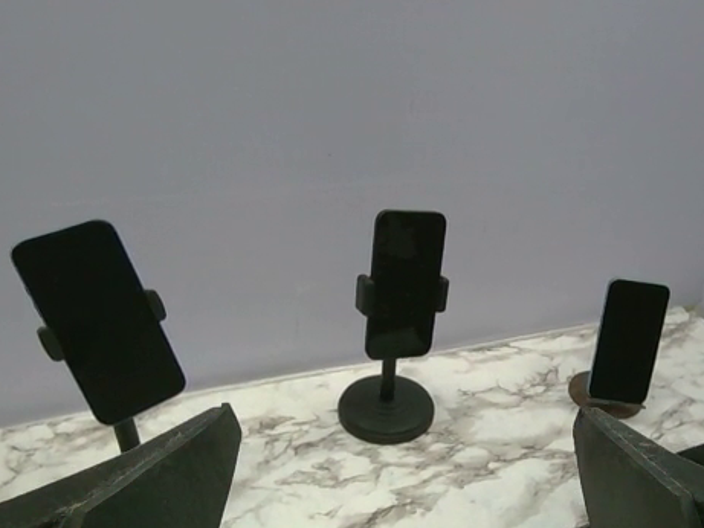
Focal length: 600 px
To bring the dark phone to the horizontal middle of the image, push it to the left.
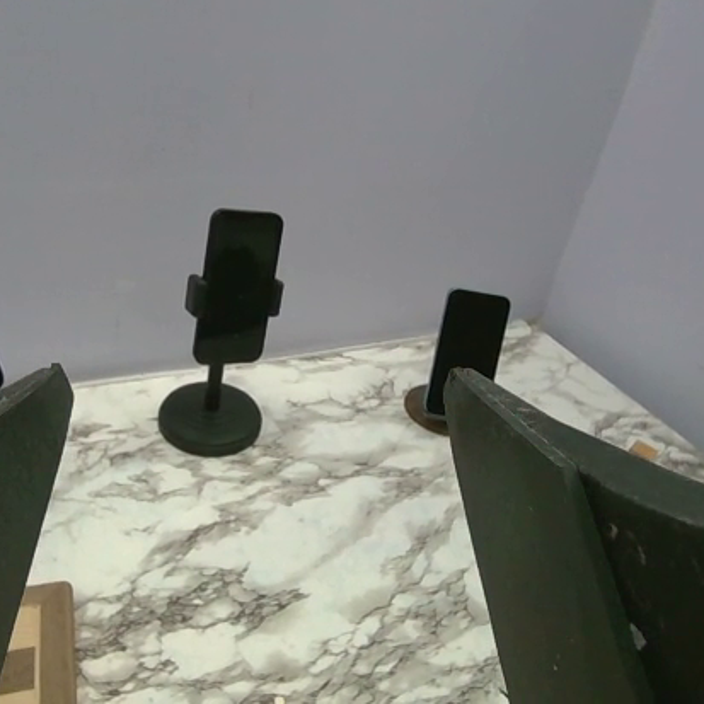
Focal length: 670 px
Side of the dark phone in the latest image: left.
